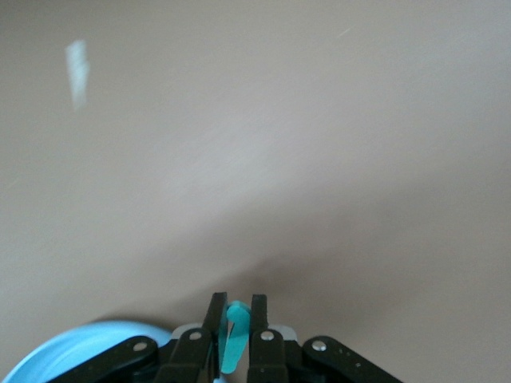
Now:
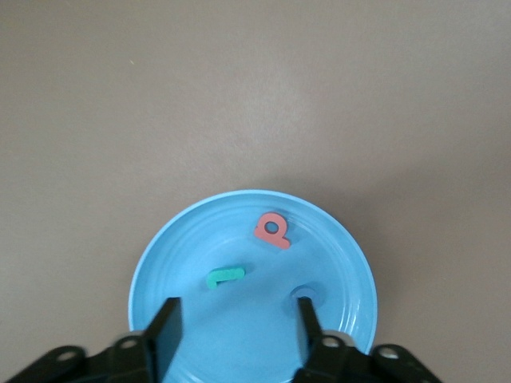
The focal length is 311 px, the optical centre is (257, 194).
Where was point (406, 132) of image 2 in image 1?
[283, 259]
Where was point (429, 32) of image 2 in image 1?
[308, 161]
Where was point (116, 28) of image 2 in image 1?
out of view
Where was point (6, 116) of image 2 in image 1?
out of view
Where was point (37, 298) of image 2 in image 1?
out of view
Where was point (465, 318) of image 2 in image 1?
out of view
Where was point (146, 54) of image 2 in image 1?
[24, 175]
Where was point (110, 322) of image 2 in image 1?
out of view
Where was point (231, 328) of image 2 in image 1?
out of view
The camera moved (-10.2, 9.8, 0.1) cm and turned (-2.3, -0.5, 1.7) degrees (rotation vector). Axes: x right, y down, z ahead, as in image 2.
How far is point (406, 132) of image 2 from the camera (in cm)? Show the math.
In image 1: (283, 259)
Lens distortion: small
With the camera's turn undone = (283, 259) rotated by (2.3, 0.5, -1.7) degrees = (287, 245)
Disparity in x = 287 - 406 = -119 px
Pixels from centre = 287 - 257 = 30 px
Depth = (focal length × move right - pixels from centre × move ahead) / disparity = (311 × (-10.2) - 30 × 0.1) / (-119) = (-3172.2 - 3) / (-119) = -3175.2 / (-119) = 26.7 cm
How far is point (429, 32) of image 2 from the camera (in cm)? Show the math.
In image 1: (308, 161)
Lens distortion: small
With the camera's turn undone = (308, 161) rotated by (2.3, 0.5, -1.7) degrees = (310, 147)
Disparity in x = 310 - 429 = -119 px
Pixels from centre = 310 - 257 = 53 px
Depth = (focal length × move right - pixels from centre × move ahead) / disparity = (311 × (-10.2) - 53 × 0.1) / (-119) = (-3172.2 - 5.3) / (-119) = -3177.5 / (-119) = 26.7 cm
